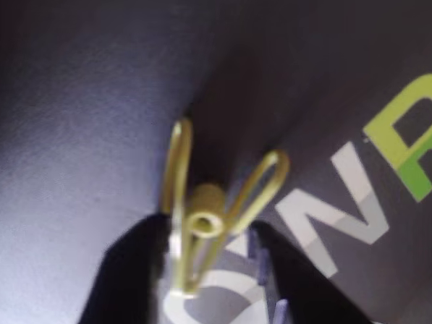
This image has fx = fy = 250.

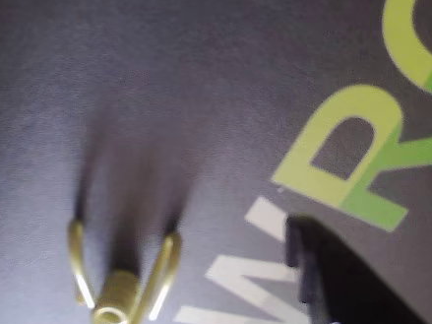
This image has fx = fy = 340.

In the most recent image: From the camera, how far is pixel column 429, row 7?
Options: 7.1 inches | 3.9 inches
3.9 inches
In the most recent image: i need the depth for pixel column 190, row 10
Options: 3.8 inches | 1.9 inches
3.8 inches
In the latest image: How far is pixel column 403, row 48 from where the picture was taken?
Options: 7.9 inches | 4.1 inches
4.1 inches
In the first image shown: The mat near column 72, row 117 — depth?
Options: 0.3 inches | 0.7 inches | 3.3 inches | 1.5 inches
3.3 inches
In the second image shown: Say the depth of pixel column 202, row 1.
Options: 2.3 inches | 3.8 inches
3.8 inches
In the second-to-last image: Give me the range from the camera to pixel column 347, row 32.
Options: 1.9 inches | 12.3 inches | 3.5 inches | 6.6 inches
3.5 inches
